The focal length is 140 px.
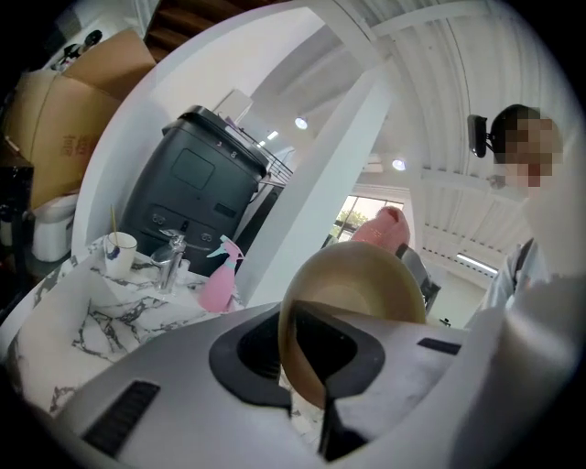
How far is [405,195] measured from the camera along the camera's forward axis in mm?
3412

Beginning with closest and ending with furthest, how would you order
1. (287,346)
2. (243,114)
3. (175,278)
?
(287,346), (175,278), (243,114)

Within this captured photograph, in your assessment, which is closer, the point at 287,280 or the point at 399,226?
the point at 399,226

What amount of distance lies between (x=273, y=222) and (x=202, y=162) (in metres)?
0.41

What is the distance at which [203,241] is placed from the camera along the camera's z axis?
0.61 metres

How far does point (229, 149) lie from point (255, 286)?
2.004 feet

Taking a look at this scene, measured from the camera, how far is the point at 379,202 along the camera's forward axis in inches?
172.41

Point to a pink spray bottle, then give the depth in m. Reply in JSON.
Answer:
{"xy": [220, 274], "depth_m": 0.346}

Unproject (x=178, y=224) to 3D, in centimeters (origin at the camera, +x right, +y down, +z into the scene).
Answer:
(-49.8, -4.4, 51.0)

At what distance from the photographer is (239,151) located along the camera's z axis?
1.865 feet

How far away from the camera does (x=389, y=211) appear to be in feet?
0.39

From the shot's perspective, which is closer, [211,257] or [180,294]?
[180,294]

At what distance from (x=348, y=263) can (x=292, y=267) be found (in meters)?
0.47

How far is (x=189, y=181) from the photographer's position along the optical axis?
488 mm

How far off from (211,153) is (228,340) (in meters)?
0.68

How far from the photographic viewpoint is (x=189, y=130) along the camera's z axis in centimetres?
41.3

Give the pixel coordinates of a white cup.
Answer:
[120, 245]

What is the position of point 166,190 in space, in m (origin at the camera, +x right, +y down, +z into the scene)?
(-0.513, -0.180, 0.440)

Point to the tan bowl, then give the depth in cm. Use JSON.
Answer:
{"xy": [366, 284], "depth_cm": 12.7}

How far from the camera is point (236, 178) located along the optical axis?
0.62 metres
